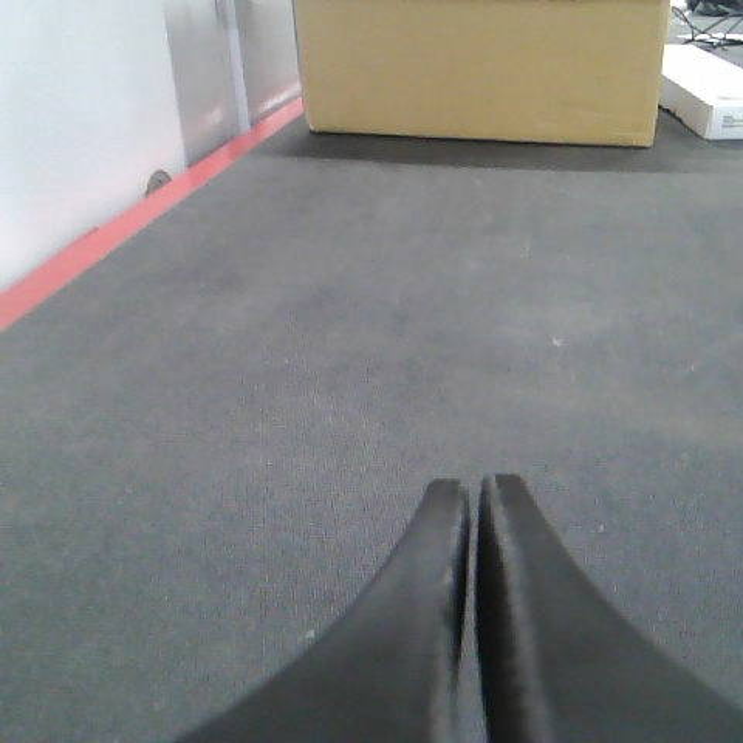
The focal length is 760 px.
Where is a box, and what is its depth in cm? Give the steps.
Pixel: (523, 70)
Edge pixels: (301, 73), (660, 73)
Span in pixels = 660 - 301 = 359 px
Physical span ≈ 45.0 cm
Distance = focal length * physical span / span in pixels = 760 * 45.0 / 359 = 95.3 cm
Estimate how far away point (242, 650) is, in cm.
29.1
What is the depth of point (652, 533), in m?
0.348
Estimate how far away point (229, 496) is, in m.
0.368
